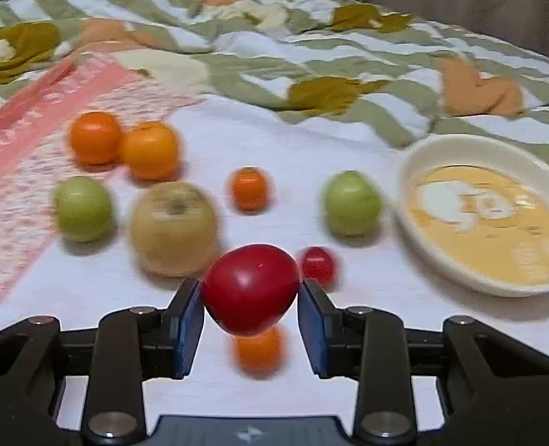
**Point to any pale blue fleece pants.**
I can't spot any pale blue fleece pants.

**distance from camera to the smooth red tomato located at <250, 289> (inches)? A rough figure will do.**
Depth: 5 inches.

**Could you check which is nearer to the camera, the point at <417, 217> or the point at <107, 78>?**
The point at <417, 217>, I think.

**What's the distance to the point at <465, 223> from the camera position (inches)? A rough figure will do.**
Looks like 16 inches.

